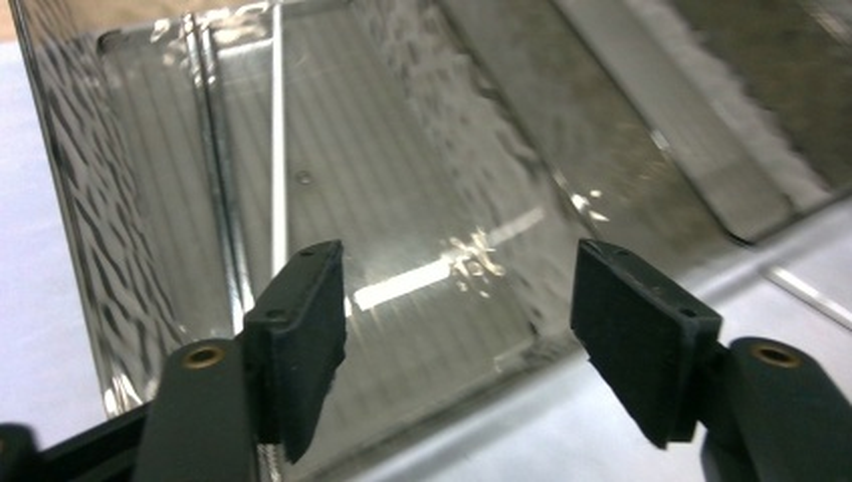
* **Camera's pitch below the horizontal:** 65°
